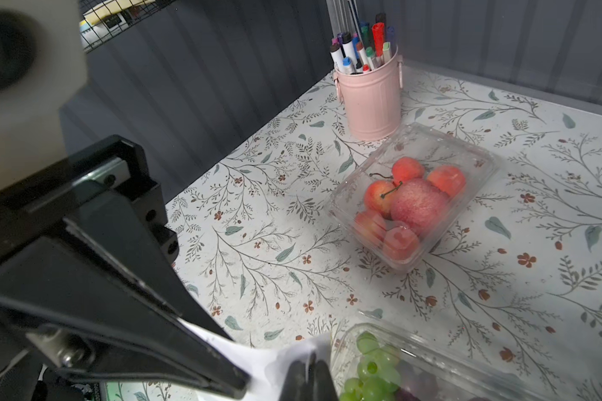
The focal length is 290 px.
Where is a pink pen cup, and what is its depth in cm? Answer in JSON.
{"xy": [369, 92], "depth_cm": 42.6}
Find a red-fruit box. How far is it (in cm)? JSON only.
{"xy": [400, 200], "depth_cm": 34.0}
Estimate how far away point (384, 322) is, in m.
0.320
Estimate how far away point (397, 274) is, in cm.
34.8
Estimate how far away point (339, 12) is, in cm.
66.1
